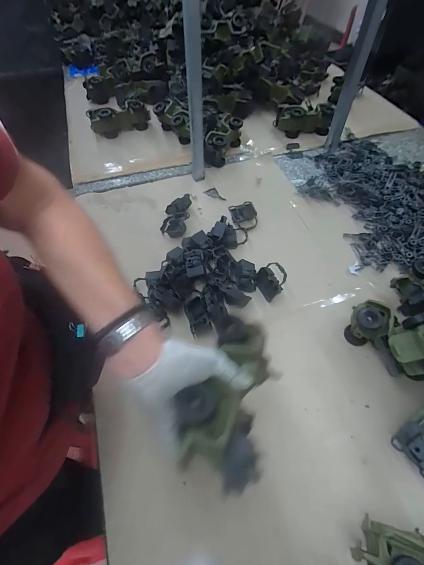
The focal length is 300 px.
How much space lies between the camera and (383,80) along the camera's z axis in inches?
86.77

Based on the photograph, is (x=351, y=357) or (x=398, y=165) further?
(x=398, y=165)

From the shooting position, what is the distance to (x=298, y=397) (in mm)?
537

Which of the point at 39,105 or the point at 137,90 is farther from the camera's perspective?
the point at 39,105

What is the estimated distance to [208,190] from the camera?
86.1 centimetres

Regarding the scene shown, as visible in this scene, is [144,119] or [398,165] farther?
[144,119]

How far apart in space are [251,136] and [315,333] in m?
0.722

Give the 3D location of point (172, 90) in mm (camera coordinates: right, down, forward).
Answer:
(-139, -669, 1046)

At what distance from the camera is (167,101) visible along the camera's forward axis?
0.983 meters

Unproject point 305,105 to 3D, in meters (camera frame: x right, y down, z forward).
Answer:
(0.329, -0.625, 1.058)

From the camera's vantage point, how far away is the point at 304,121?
991 millimetres

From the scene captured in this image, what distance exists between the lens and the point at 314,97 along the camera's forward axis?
120.7cm

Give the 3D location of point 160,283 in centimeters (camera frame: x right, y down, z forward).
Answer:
(-10.9, 0.1, 63.2)

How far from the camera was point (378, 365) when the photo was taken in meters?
0.558

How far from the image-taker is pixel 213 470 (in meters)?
0.309

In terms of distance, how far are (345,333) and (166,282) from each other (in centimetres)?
37.6

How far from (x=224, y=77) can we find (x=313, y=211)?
0.550 metres

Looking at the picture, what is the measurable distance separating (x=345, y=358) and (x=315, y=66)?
3.980 ft

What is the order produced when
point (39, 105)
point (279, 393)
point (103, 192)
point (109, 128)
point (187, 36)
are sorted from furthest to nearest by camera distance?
point (39, 105)
point (109, 128)
point (103, 192)
point (187, 36)
point (279, 393)

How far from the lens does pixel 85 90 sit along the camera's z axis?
1121mm

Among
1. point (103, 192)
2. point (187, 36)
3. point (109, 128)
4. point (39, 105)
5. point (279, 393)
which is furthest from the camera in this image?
point (39, 105)

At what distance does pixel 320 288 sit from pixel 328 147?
576 mm

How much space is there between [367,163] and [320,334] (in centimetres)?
59.6
